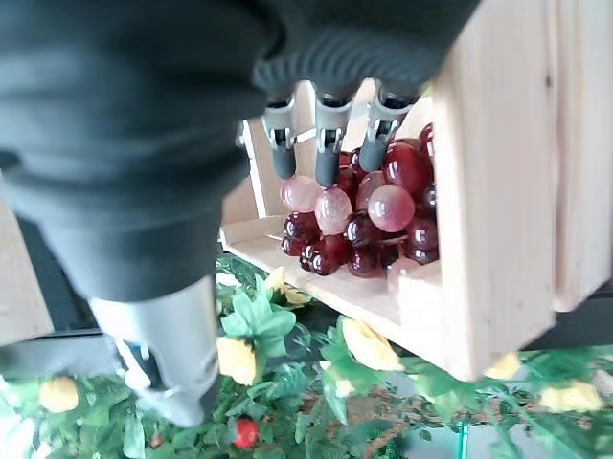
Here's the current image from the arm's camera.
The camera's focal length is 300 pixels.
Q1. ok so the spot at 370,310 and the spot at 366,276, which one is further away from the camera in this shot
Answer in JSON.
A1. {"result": "spot at 366,276"}

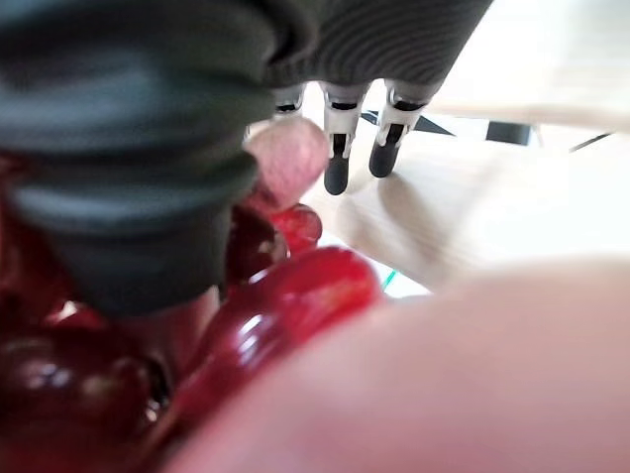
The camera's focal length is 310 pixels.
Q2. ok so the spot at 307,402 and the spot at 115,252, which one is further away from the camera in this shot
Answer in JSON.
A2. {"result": "spot at 307,402"}

